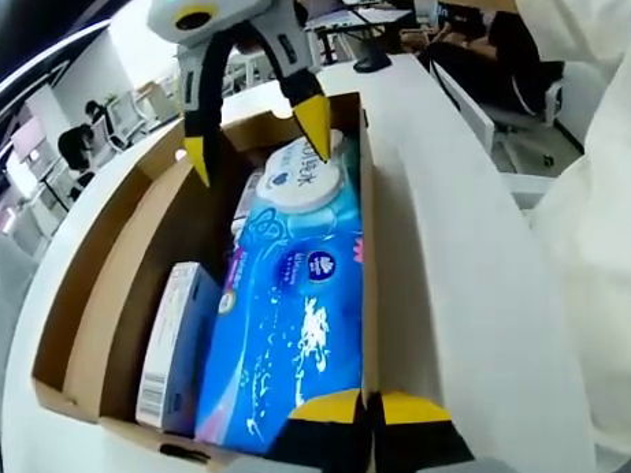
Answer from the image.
depth check: point (300, 33) vs point (487, 142), which is farther
Answer:
point (487, 142)
Say which is more distant from the camera: point (423, 123) or point (160, 278).
Answer:
point (423, 123)
please estimate depth for point (453, 300)
In cm, please.
Answer:
18.8cm
Given 42cm, is point (419, 306) nearer the camera than that?
Answer:
yes
How far is point (563, 141) from where the picture was taken? In cm, please.
Answer:
127.6cm
